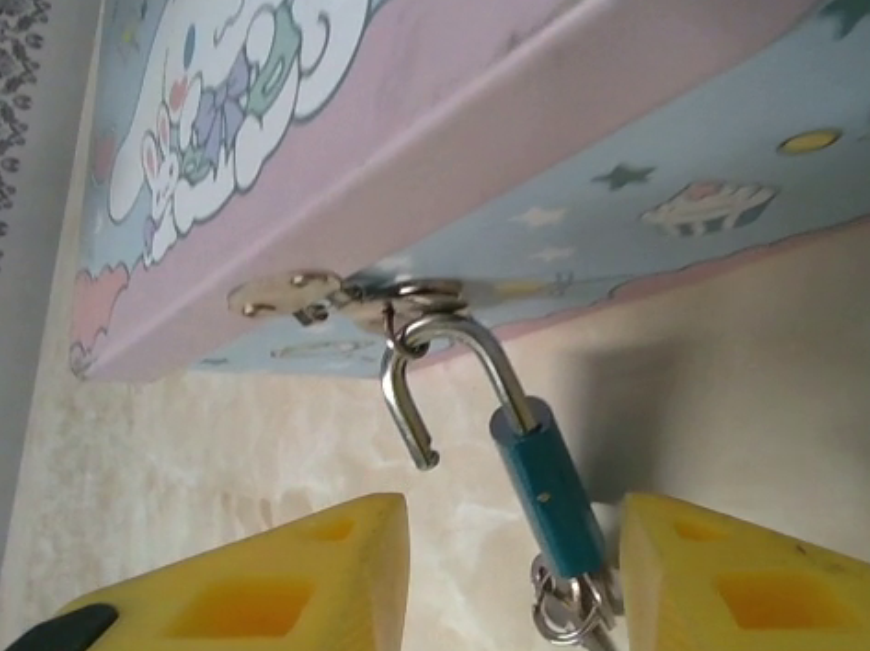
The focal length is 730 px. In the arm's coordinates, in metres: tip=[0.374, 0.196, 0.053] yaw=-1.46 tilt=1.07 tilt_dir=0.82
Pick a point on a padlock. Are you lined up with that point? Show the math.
Padlock: pixel (549, 479)
Spot straight below the gripper: (705, 514)
Gap right in the picture: about -0.014 m
Gap up in the picture: about 0.006 m
Picture right, in the arm's axes = (cos(yaw), sin(yaw)) = (cos(-1.46), sin(-1.46)) = (0.111, -0.994)
Picture up, in the arm's axes = (-sin(yaw), cos(yaw)) = (0.994, 0.111)
Move = gap right * picture right + gap up * picture up = -0.014 * (0.111, -0.994) + 0.006 * (0.994, 0.111) = (0.004, 0.015) m
Target = tip + move = (0.374, 0.196) + (0.004, 0.015) = (0.378, 0.211) m
Distance to move = sqrt(0.004^2 + 0.015^2) = 0.016 m
Lined up (within 0.02 m)? 0.016 < 0.02, so yes
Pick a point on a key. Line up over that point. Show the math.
Key: pixel (571, 616)
Spot straight below the gripper: (705, 514)
Gap right in the picture: about -0.026 m
Gap up in the picture: about -0.018 m
Picture right, in the arm's axes = (cos(yaw), sin(yaw)) = (cos(-1.46), sin(-1.46)) = (0.111, -0.994)
Picture up, in the arm's axes = (-sin(yaw), cos(yaw)) = (0.994, 0.111)
Move = gap right * picture right + gap up * picture up = -0.026 * (0.111, -0.994) + (-0.018) * (0.994, 0.111) = (-0.021, 0.024) m
Target = tip + move = (0.374, 0.196) + (-0.021, 0.024) = (0.353, 0.220) m
Distance to move = sqrt((-0.021)^2 + 0.024^2) = 0.032 m
Lined up to begin with (within 0.02 m)? 0.032 >= 0.02, so no
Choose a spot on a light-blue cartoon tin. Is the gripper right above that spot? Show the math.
Light-blue cartoon tin: pixel (530, 10)
Spot straight below the gripper: (705, 514)
Gap right in the picture: about 0.040 m (measured in the arm's xy plane; from this camera angle, the point appears left of the landing spot)
Gap up in the picture: about 0.042 m
Picture right, in the arm's axes = (cos(yaw), sin(yaw)) = (cos(-1.46), sin(-1.46)) = (0.111, -0.994)
Picture up, in the arm's axes = (-sin(yaw), cos(yaw)) = (0.994, 0.111)
Move = gap right * picture right + gap up * picture up = 0.040 * (0.111, -0.994) + 0.042 * (0.994, 0.111) = (0.046, -0.035) m
Target = tip + move = (0.374, 0.196) + (0.046, -0.035) = (0.420, 0.161) m
Distance to move = sqrt(0.046^2 + (-0.035)^2) = 0.058 m
Lined up (within 0.02 m)? 0.058 >= 0.02, so no
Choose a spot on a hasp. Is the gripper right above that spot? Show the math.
Hasp: pixel (319, 295)
Spot straight below the gripper: (705, 514)
Gap right in the picture: about -0.018 m
Gap up in the picture: about 0.031 m
Picture right, in the arm's axes = (cos(yaw), sin(yaw)) = (cos(-1.46), sin(-1.46)) = (0.111, -0.994)
Picture up, in the arm's axes = (-sin(yaw), cos(yaw)) = (0.994, 0.111)
Move = gap right * picture right + gap up * picture up = -0.018 * (0.111, -0.994) + 0.031 * (0.994, 0.111) = (0.029, 0.021) m
Target = tip + move = (0.374, 0.196) + (0.029, 0.021) = (0.403, 0.217) m
Distance to move = sqrt(0.029^2 + 0.021^2) = 0.036 m
Lined up (within 0.02 m)? 0.036 >= 0.02, so no
